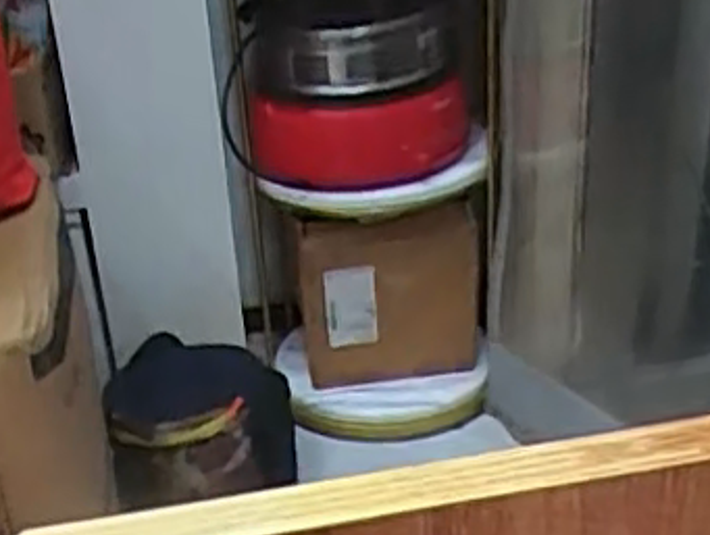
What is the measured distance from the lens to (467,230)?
6.423 feet

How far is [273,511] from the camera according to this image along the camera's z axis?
0.277 meters

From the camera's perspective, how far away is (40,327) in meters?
1.310

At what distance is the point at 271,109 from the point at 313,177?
123 millimetres

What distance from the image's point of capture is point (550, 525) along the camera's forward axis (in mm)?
292

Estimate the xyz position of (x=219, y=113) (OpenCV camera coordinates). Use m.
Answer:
(-0.217, -0.245, 1.951)

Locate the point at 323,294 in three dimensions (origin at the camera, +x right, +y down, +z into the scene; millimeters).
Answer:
(-51, 44, 1947)

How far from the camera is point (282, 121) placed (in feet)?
6.147

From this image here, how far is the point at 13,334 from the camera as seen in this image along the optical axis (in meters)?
1.276

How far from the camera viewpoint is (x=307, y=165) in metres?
1.887

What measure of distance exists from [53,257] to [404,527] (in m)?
1.306

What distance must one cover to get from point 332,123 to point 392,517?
61.05 inches

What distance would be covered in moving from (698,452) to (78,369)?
1255mm

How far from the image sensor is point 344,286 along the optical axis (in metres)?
2.027

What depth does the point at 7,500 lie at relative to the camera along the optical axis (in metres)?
1.306

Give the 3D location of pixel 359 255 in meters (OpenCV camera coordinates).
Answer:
(0.006, -0.019, 1.965)
